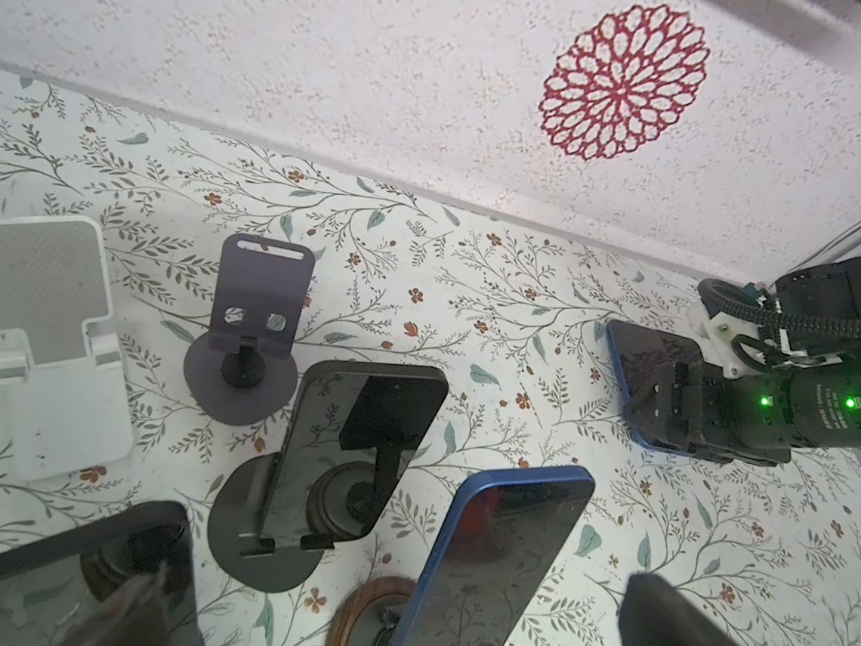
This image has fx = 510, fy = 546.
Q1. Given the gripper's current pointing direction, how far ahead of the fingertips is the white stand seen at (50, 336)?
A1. The white stand seen at (50, 336) is 20.2 cm ahead.

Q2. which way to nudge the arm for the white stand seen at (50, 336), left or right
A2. Left, that's it.

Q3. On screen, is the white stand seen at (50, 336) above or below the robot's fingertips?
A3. The white stand seen at (50, 336) appears above the robot's fingertips in the picture.

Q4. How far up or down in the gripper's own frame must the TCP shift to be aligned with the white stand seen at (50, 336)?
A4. The gripper's vertical error to the white stand seen at (50, 336), expressed in its own frame, is 5.9 cm down.

